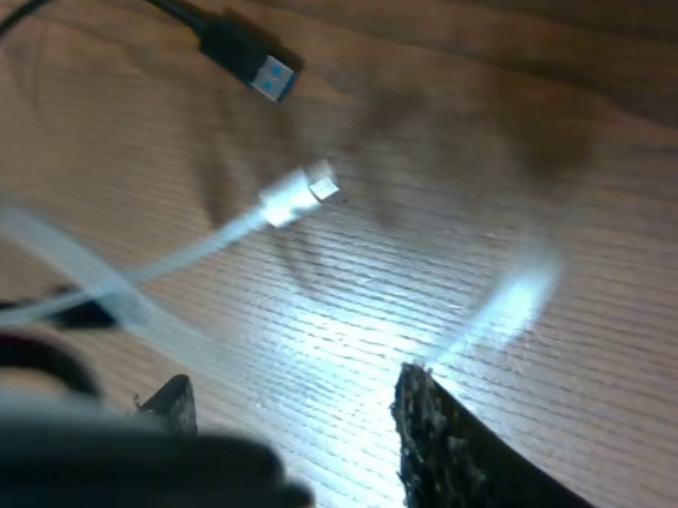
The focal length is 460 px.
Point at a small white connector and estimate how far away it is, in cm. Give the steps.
Position in the image: (295, 195)
Edge pixels: (262, 214), (332, 173)
Span in pixels = √((332 - 262)² + (214 - 173)²) = 81 px
Physical span ≈ 3.3 cm
Distance from the camera = focal length · physical span / span in pixels = 460 · 3.3 / 81 = 18.7 cm
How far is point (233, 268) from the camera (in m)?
0.199
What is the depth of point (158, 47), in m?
0.187
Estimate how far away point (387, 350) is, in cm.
17.7
